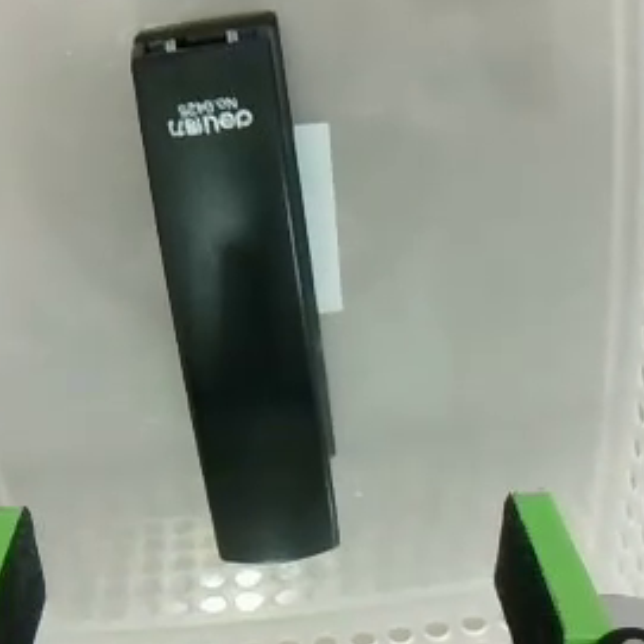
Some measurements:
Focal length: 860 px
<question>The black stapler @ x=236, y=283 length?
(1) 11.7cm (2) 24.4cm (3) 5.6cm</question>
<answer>1</answer>
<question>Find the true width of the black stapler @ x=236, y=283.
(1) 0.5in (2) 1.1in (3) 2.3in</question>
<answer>2</answer>
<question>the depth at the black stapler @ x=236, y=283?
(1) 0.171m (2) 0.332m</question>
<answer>1</answer>
